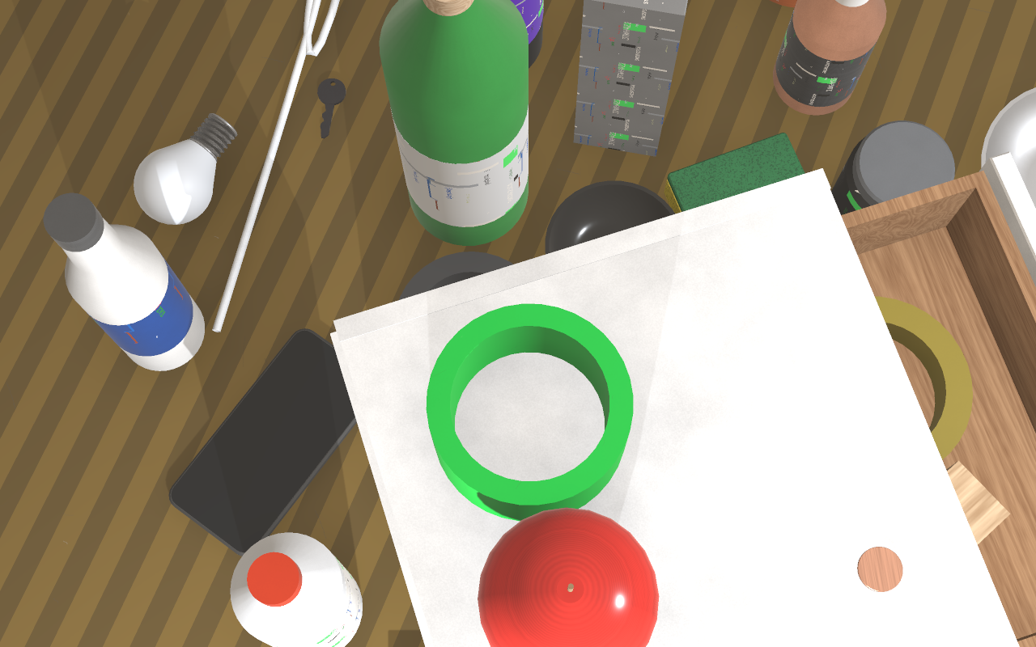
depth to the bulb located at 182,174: 106 cm
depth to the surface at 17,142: 113 cm
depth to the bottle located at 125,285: 93 cm
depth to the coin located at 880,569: 74 cm
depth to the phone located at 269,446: 105 cm
